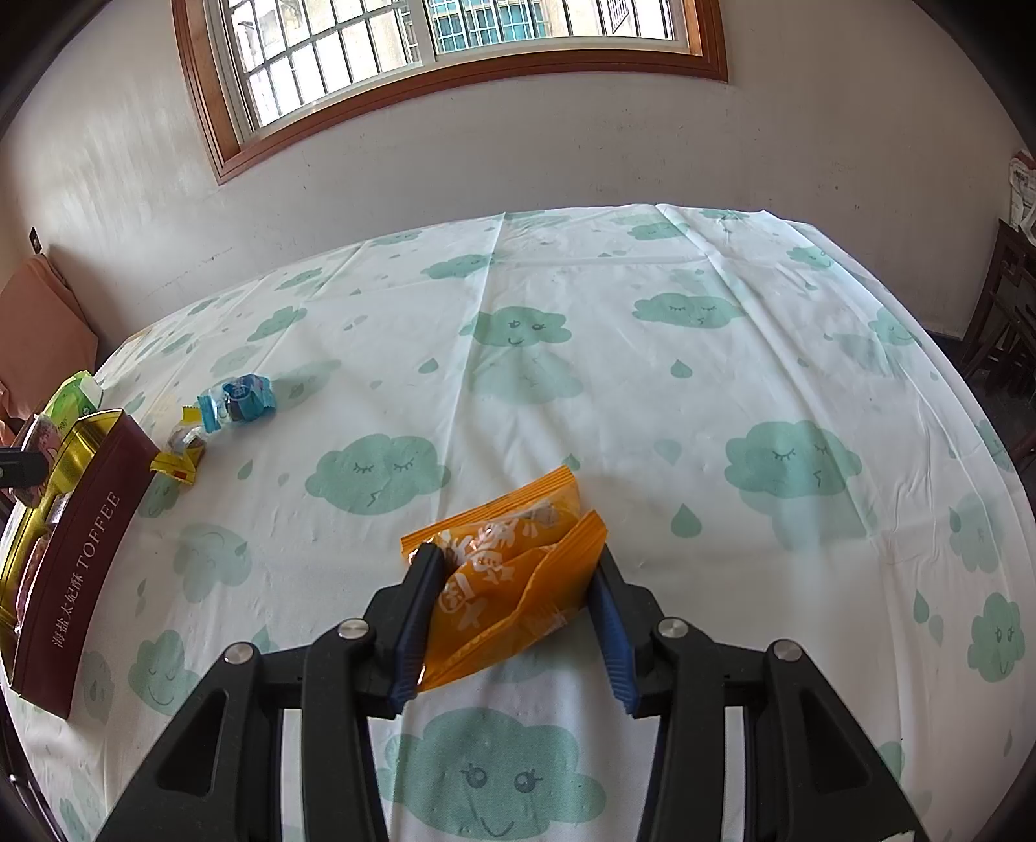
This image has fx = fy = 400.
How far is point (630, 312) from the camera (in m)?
0.222
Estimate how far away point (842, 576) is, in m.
0.101
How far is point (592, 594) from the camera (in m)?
0.097
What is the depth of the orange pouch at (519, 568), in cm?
10.2
